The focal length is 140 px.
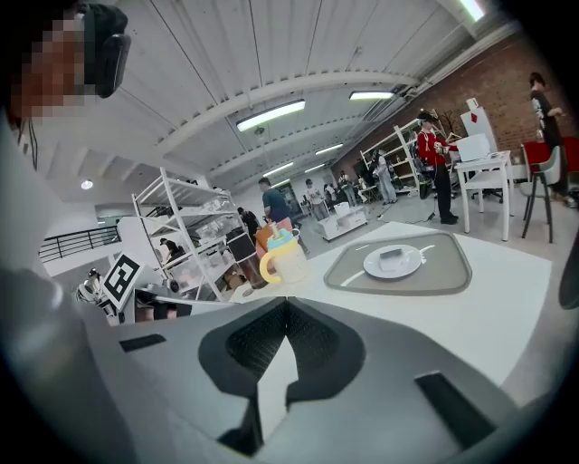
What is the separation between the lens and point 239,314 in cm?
7.0

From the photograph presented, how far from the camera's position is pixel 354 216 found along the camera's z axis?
2.734 metres

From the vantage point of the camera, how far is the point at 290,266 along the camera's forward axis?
433 millimetres

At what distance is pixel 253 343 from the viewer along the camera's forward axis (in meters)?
0.067

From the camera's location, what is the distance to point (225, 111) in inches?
60.95

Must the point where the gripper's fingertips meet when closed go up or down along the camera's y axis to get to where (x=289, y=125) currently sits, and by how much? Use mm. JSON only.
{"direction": "up", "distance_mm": 2631}

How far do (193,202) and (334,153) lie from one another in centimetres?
496.1

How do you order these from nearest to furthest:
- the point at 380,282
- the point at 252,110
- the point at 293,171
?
the point at 380,282 → the point at 252,110 → the point at 293,171

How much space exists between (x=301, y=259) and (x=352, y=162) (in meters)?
5.575

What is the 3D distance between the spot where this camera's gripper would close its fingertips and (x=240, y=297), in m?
0.468

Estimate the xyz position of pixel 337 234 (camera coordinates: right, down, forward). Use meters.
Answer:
(1.003, 0.062, 2.770)

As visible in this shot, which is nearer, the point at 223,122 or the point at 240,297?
the point at 240,297

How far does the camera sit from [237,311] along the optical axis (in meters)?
0.075

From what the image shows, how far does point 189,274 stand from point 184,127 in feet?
7.156

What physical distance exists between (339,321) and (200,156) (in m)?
3.692

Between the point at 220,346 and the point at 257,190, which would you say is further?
the point at 257,190

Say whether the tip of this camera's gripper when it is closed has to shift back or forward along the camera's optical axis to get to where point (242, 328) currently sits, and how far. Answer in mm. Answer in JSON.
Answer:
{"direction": "back", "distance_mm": 47}

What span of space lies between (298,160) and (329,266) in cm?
486.4

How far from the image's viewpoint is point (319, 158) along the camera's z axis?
4675mm

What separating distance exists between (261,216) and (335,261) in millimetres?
4519

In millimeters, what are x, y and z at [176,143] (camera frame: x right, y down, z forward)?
(-1805, -1399, 1586)

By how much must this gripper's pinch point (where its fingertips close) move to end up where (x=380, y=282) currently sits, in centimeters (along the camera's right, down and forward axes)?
(21.7, 6.6, 16.7)

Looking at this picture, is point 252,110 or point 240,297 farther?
point 252,110

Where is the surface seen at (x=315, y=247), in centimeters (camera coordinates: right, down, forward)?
(52.3, 34.2, 278.3)

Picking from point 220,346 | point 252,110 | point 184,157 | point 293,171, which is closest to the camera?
point 220,346

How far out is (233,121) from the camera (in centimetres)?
196.2

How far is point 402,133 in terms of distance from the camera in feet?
8.304
